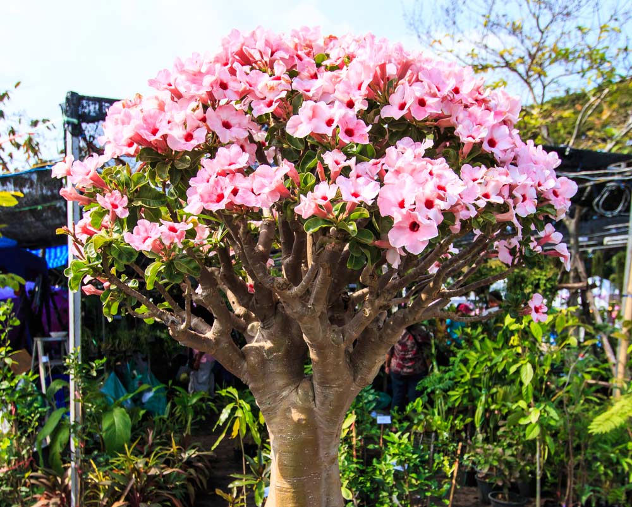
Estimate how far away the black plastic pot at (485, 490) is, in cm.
400.8
